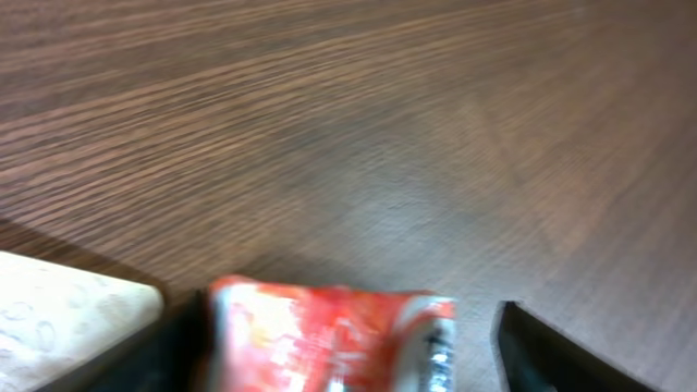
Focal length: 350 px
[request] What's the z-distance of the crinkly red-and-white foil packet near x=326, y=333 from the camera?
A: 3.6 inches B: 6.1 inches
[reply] A
